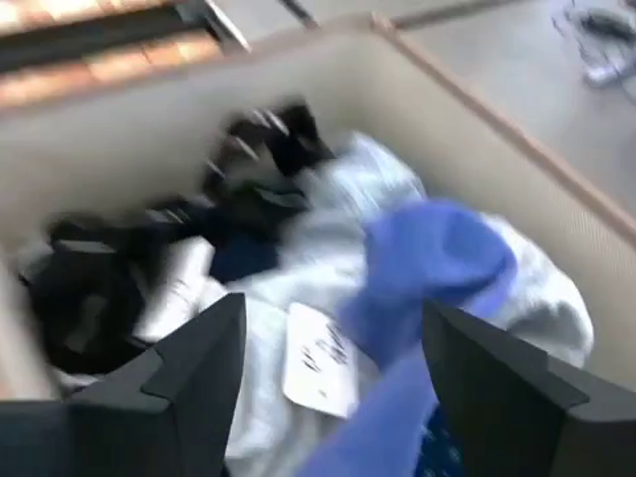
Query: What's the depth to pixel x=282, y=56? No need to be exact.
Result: ~28 cm
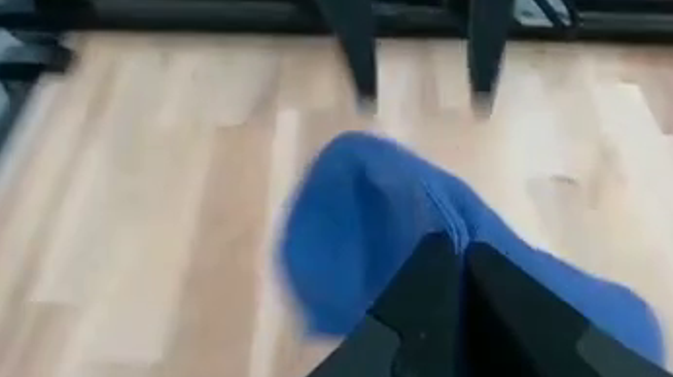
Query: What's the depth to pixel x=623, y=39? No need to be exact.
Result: ~56 cm
